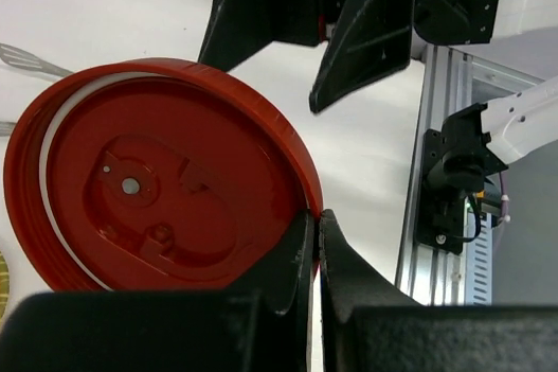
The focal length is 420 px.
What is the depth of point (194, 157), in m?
0.145
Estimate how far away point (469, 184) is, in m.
0.519
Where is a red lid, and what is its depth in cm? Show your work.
Position in the image: (177, 176)
Edge pixels: (4, 174), (316, 174)
Apparent span = 316 - 4 = 312 px
True span ≈ 11.1 cm
Depth = focal length * true span / apparent span = 420 * 11.1 / 312 = 14.9 cm
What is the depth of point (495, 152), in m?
0.477
